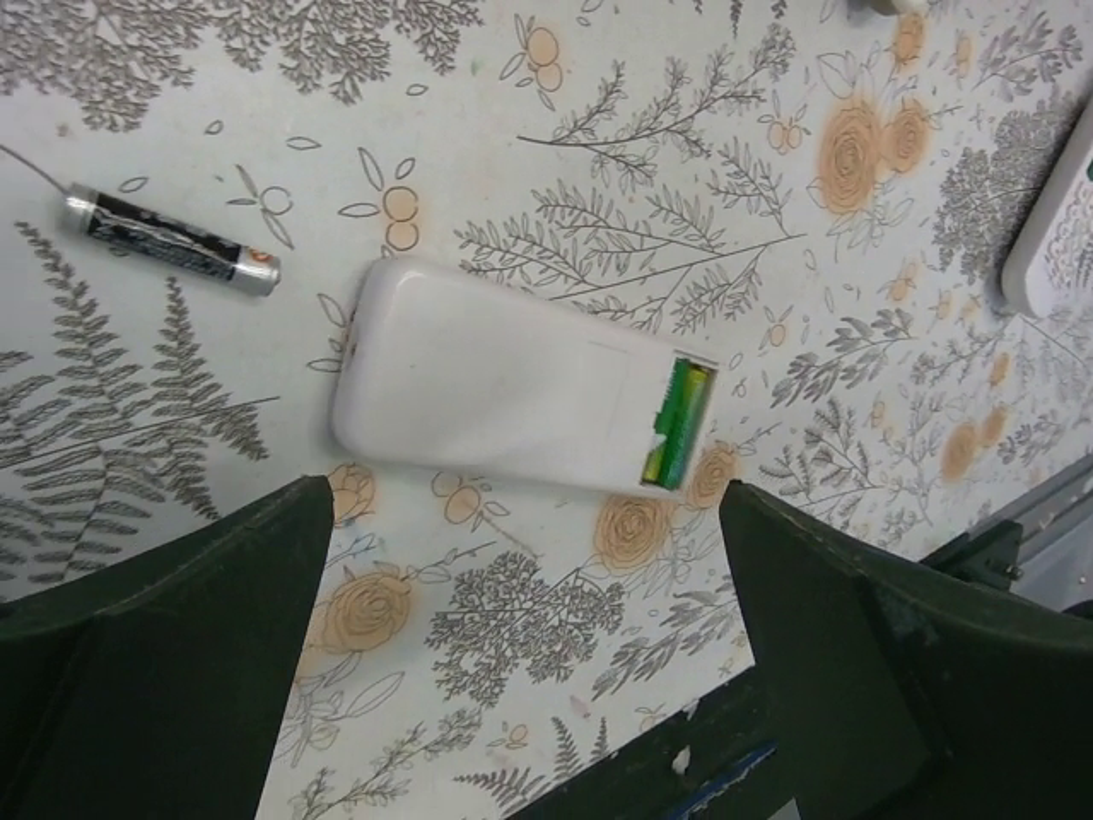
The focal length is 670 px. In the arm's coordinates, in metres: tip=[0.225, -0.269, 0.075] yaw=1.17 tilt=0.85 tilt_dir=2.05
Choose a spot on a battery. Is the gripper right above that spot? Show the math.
Battery: pixel (127, 226)
Spot straight below the gripper: (443, 452)
Error right in the picture ~ -0.066 m
Error up in the picture ~ 0.058 m
Picture right, in the arm's axes = (cos(yaw), sin(yaw)) = (cos(1.17), sin(1.17)) = (0.390, 0.921)
Picture up, in the arm's axes = (-sin(yaw), cos(yaw)) = (-0.921, 0.390)
Move = error right * picture right + error up * picture up = -0.066 * (0.390, 0.921) + 0.058 * (-0.921, 0.390) = (-0.079, -0.038) m
Goal = tip + move = (0.225, -0.269) + (-0.079, -0.038) = (0.146, -0.307) m
Length of the move = sqrt((-0.079)**2 + (-0.038)**2) = 0.088 m
Lined up (within 0.02 m)? 0.088 >= 0.02, so no
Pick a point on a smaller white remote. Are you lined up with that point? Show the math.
Smaller white remote: pixel (1049, 263)
Spot straight below the gripper: (443, 452)
Error right in the picture ~ 0.352 m
Error up in the picture ~ 0.044 m
Picture right, in the arm's axes = (cos(yaw), sin(yaw)) = (cos(1.17), sin(1.17)) = (0.390, 0.921)
Picture up, in the arm's axes = (-sin(yaw), cos(yaw)) = (-0.921, 0.390)
Move = error right * picture right + error up * picture up = 0.352 * (0.390, 0.921) + 0.044 * (-0.921, 0.390) = (0.097, 0.341) m
Goal = tip + move = (0.225, -0.269) + (0.097, 0.341) = (0.322, 0.072) m
Length of the move = sqrt(0.097**2 + 0.341**2) = 0.355 m
Lined up (within 0.02 m)? 0.355 >= 0.02, so no
